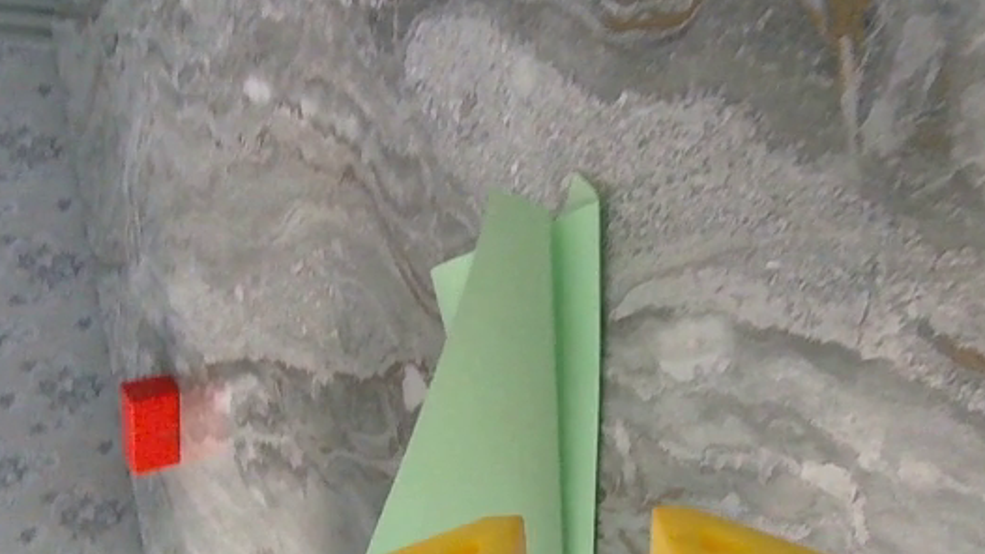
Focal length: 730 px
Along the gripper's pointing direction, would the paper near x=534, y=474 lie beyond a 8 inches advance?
nope
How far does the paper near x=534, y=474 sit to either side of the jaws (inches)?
left: 0.6
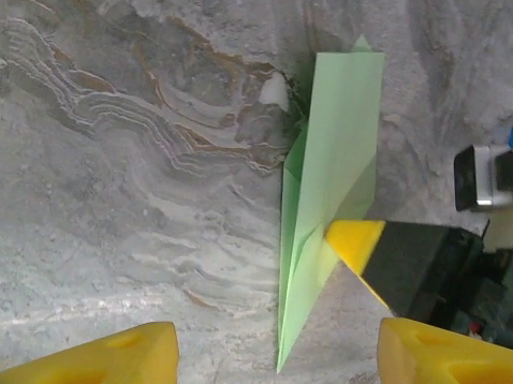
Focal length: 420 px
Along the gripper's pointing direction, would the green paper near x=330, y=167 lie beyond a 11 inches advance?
nope
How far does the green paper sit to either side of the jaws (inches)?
right: 1.3
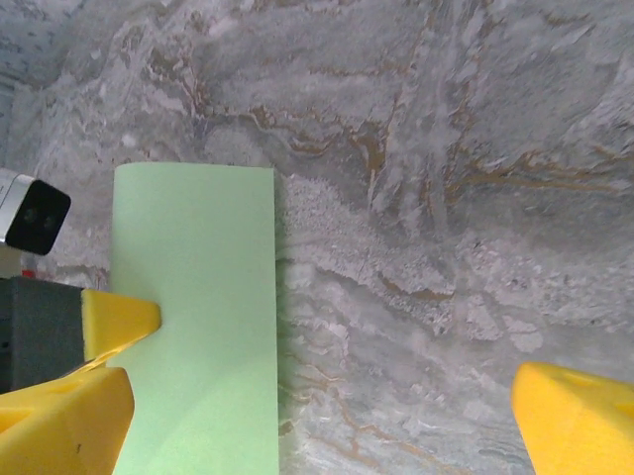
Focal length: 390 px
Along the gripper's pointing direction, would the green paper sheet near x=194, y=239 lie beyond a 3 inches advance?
yep
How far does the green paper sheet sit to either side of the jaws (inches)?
left: 2.8
